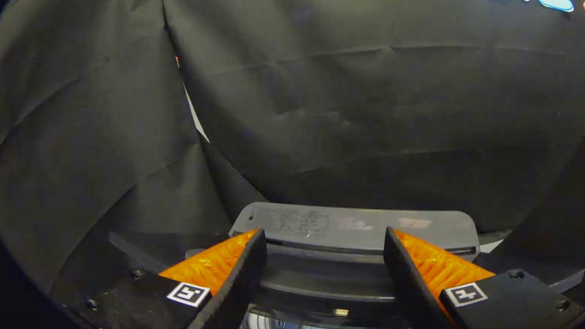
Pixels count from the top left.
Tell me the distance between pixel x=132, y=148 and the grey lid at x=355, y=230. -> Around 576 mm
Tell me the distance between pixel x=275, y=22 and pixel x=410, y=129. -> Around 532 mm
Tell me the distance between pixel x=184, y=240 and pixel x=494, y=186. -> Around 1154 mm
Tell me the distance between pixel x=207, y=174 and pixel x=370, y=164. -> Around 531 mm
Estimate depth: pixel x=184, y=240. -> Around 722 mm
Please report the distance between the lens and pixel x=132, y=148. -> Around 548 mm
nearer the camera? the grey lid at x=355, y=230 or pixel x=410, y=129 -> The grey lid at x=355, y=230
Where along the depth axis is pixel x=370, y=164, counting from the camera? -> Around 790 mm
